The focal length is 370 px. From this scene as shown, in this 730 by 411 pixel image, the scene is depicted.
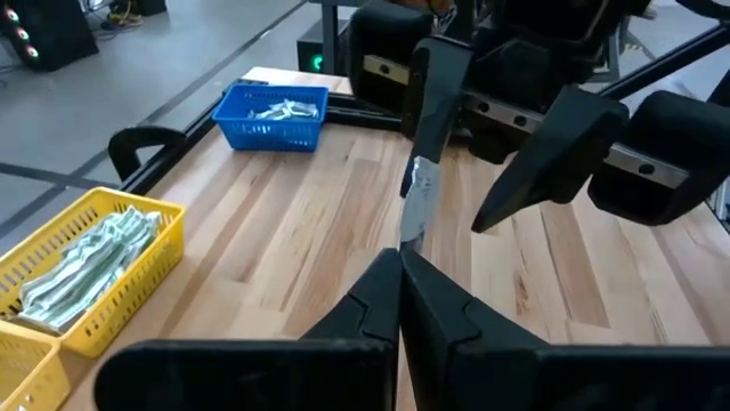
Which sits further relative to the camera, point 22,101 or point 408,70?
point 22,101

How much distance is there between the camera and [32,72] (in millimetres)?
2515

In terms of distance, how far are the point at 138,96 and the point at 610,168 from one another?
8.991 feet

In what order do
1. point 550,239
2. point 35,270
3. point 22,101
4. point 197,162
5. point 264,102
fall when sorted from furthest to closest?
point 22,101, point 264,102, point 197,162, point 550,239, point 35,270

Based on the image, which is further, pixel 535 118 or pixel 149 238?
pixel 149 238

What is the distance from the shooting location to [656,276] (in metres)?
0.396

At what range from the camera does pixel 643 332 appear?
1.132 ft

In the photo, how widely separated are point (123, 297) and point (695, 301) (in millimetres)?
548

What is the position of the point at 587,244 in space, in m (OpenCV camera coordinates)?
(0.258, 0.042, 0.428)

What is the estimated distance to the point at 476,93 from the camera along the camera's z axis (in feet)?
0.636

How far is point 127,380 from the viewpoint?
1.37 inches

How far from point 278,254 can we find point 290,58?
278.3 cm

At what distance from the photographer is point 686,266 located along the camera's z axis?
40.8 cm

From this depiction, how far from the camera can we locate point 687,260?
0.414 meters

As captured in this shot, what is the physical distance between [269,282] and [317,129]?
0.238 metres

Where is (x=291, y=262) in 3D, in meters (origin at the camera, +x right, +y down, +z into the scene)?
(-0.081, 0.057, 0.396)

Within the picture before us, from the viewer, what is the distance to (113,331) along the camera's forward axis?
317mm
